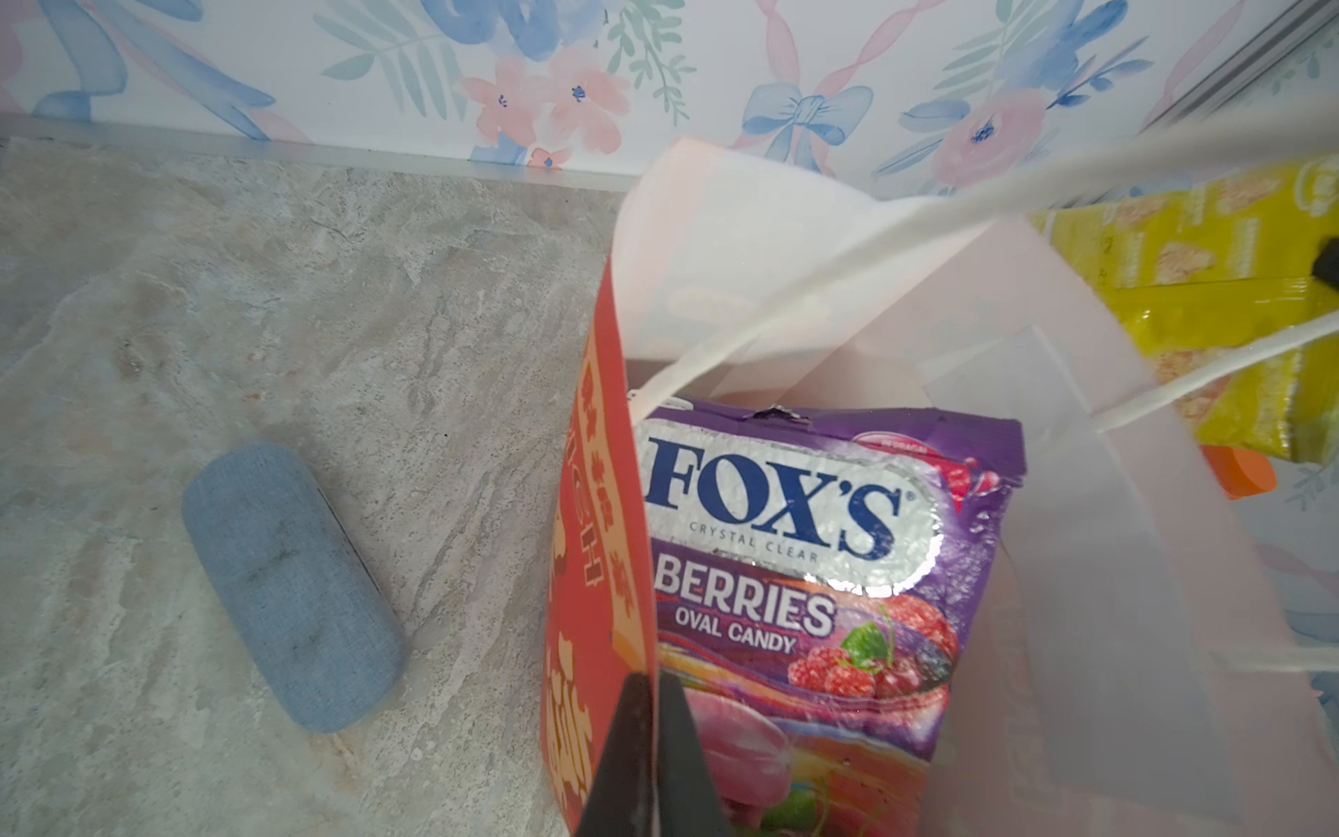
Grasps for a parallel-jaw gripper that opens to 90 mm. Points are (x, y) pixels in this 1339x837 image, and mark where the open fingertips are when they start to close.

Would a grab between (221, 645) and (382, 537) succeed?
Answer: Yes

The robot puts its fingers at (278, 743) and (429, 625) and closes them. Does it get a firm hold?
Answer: No

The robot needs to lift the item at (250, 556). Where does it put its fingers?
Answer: [[222, 636], [378, 538]]

